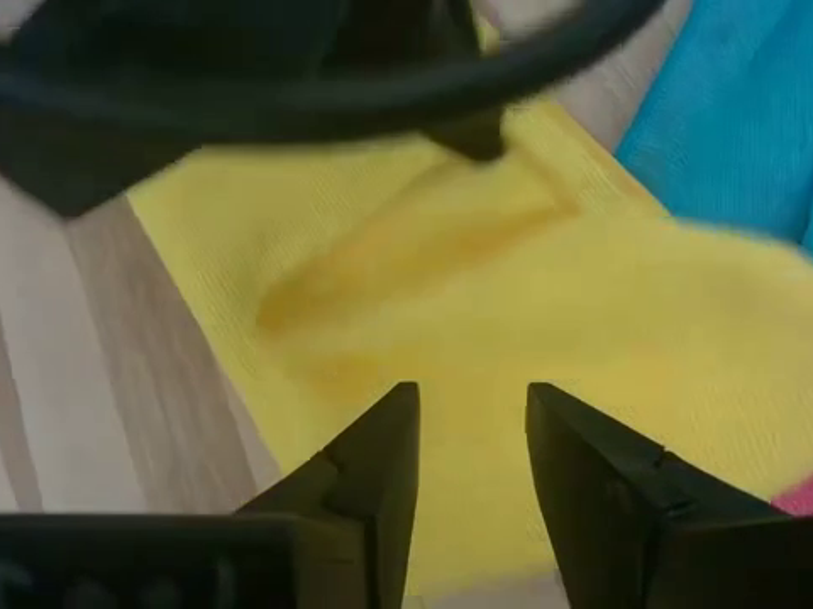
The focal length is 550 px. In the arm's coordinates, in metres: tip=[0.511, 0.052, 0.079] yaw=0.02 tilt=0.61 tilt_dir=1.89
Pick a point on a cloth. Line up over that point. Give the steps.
Cloth: at (793, 141)
Where the gripper would land: (498, 412)
Gap right in the picture ≈ 0.103 m
Gap up in the picture ≈ 0.090 m
Picture right, in the arm's axes = (cos(yaw), sin(yaw)) = (cos(0.02), sin(0.02)) = (1.000, 0.020)
Picture up, in the arm's axes = (-sin(yaw), cos(yaw)) = (-0.020, 1.000)
Move = gap right × picture right + gap up × picture up = 0.103 × (1.000, 0.020) + 0.090 × (-0.020, 1.000) = (0.101, 0.092) m
Target = tip + move = (0.511, 0.052) + (0.101, 0.092) = (0.612, 0.144) m
Distance to move = √(0.101² + 0.092²) = 0.137 m
Lined up before moving (within 0.02 m)? 0.137 ≥ 0.02, so no
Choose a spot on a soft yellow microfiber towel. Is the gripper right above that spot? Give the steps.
Soft yellow microfiber towel: at (378, 263)
Where the gripper would land: (498, 412)
Gap right in the picture ≈ -0.044 m
Gap up in the picture ≈ 0.057 m
Picture right, in the arm's axes = (cos(yaw), sin(yaw)) = (cos(0.02), sin(0.02)) = (1.000, 0.020)
Picture up, in the arm's axes = (-sin(yaw), cos(yaw)) = (-0.020, 1.000)
Move = gap right × picture right + gap up × picture up = -0.044 × (1.000, 0.020) + 0.057 × (-0.020, 1.000) = (-0.045, 0.056) m
Target = tip + move = (0.511, 0.052) + (-0.045, 0.056) = (0.466, 0.108) m
Distance to move = √((-0.045)² + 0.056²) = 0.072 m
Lined up (within 0.02 m)? 0.072 ≥ 0.02, so no
